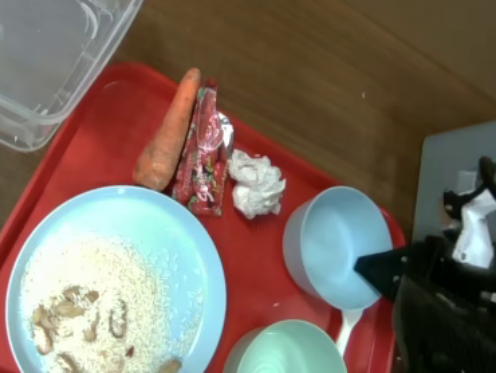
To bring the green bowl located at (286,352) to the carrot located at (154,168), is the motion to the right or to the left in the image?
left
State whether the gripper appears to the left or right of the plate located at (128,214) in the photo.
right
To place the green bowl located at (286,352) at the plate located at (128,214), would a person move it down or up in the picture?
up
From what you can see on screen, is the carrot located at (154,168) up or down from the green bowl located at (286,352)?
up
